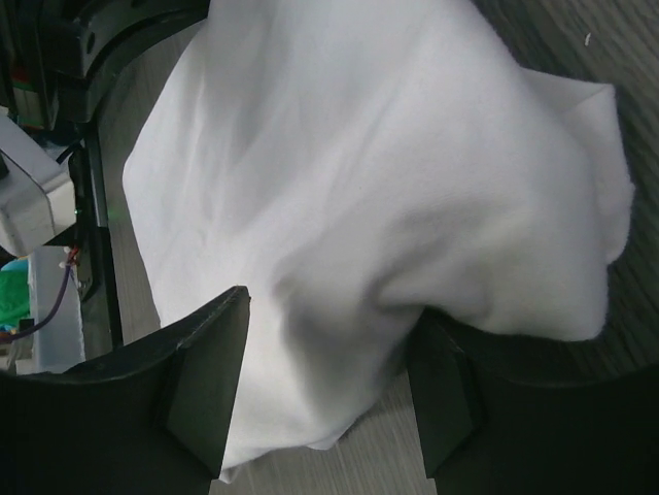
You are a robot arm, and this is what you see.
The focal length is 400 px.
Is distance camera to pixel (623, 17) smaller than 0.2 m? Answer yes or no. yes
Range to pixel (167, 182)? 0.231 m
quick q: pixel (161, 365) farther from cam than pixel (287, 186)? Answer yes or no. no
